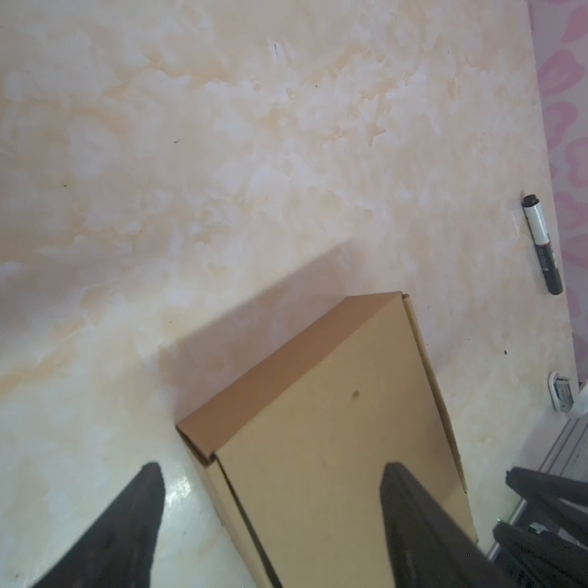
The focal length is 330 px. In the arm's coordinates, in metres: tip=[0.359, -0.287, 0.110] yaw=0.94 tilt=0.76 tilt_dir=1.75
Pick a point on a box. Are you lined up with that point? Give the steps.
Box: at (295, 439)
Going straight down, the gripper lands at: (166, 404)
Gap right in the image ~ 0.048 m
Gap up in the image ~ -0.012 m
Image right, in the arm's axes = (cos(yaw), sin(yaw)) = (cos(0.94), sin(0.94)) = (0.590, 0.808)
Image up, in the arm's axes = (-sin(yaw), cos(yaw)) = (-0.808, 0.590)
Move = gap right * image right + gap up * image up = 0.048 * (0.590, 0.808) + (-0.012) * (-0.808, 0.590) = (0.038, 0.032) m
New position = tip + move = (0.359, -0.287) + (0.038, 0.032) = (0.397, -0.255) m
Length of the move = sqrt(0.038**2 + 0.032**2) = 0.050 m
Lined up (within 0.02 m)? 0.050 >= 0.02, so no
